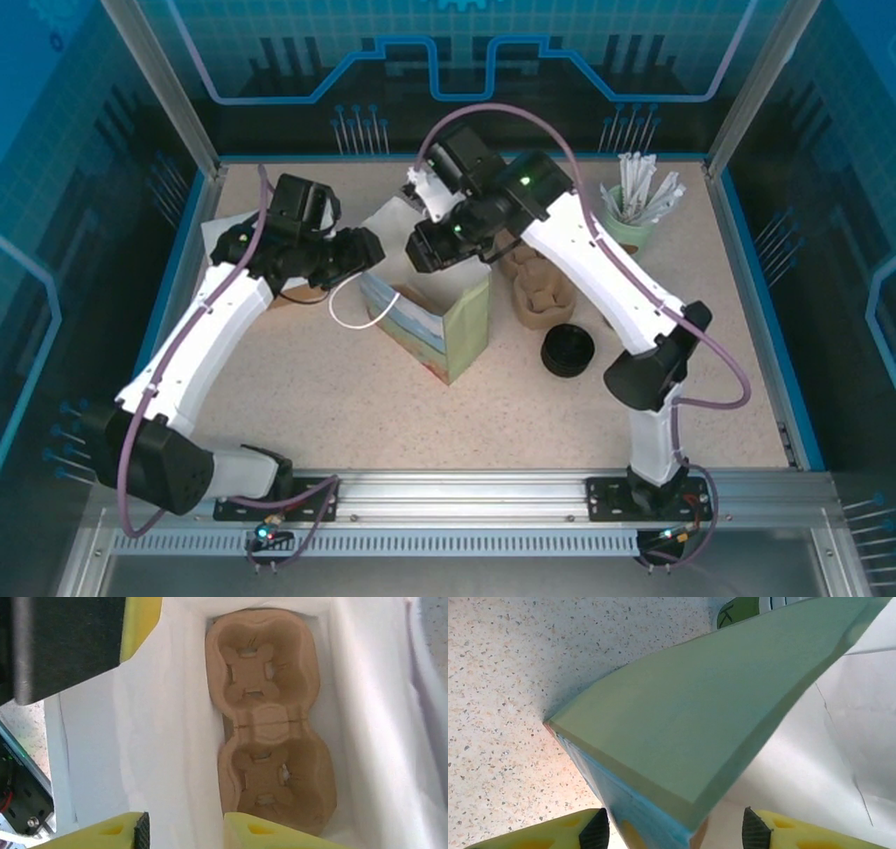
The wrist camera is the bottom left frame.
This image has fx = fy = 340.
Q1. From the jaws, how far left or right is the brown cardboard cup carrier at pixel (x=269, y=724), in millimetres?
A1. 79 mm right, roughly.

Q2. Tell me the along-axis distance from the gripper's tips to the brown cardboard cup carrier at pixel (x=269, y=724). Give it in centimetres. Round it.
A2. Close to 20 cm.

